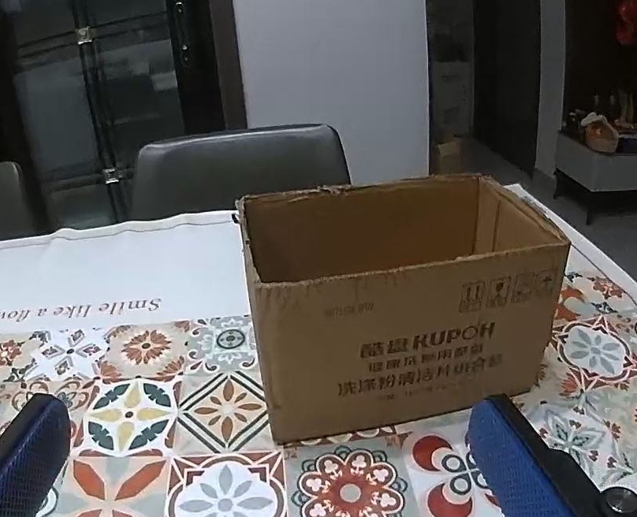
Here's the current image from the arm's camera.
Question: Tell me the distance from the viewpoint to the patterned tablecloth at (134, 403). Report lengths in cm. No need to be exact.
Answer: About 41 cm.

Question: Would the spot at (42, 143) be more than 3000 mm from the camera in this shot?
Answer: No.

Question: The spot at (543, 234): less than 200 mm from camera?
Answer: No.

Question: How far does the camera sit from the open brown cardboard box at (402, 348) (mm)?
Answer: The camera is 333 mm from the open brown cardboard box at (402, 348).

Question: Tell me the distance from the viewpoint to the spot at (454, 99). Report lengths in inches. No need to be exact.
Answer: 139 in.

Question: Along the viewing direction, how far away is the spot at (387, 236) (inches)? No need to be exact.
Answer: The spot at (387, 236) sits about 18 in away.

